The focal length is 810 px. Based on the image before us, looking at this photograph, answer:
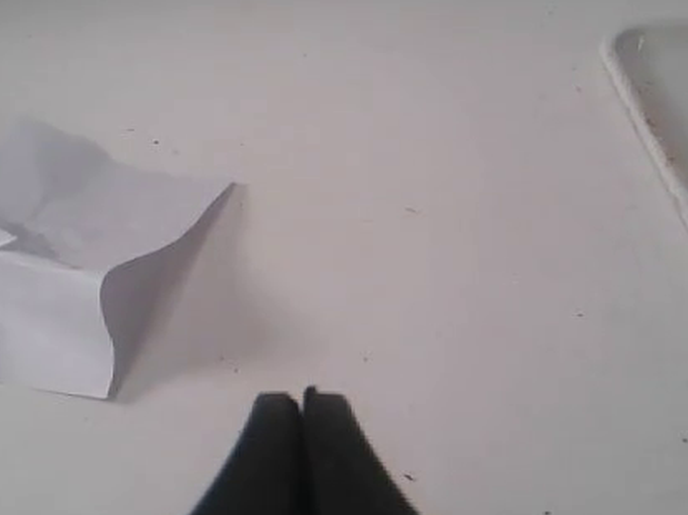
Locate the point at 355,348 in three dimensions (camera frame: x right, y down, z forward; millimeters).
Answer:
(4, 33, 293)

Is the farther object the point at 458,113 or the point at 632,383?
the point at 458,113

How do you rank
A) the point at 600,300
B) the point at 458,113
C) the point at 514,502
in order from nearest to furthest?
1. the point at 514,502
2. the point at 600,300
3. the point at 458,113

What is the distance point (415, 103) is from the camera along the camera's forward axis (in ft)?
1.307

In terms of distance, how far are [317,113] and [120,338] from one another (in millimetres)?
159

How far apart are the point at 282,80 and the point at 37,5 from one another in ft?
0.526

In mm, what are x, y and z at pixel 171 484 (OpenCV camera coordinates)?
(-54, 71, 255)

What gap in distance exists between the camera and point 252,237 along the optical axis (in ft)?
1.084

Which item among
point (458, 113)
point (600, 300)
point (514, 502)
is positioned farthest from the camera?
point (458, 113)

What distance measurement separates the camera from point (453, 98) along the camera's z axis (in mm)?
401

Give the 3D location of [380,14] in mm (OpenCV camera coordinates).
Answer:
(20, -136, 455)

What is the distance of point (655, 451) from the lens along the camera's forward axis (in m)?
0.270

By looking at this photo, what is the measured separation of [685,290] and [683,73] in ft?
0.486

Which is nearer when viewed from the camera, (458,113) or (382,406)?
(382,406)

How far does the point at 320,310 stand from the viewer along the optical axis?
0.305m

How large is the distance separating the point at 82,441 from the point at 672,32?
352mm

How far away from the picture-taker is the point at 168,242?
1.036 feet

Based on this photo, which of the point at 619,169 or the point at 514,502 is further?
the point at 619,169

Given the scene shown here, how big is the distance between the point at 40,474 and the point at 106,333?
49 mm

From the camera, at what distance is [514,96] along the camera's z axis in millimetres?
403

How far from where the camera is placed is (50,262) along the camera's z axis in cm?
28.0

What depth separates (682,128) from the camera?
386mm

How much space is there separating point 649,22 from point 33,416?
0.355m
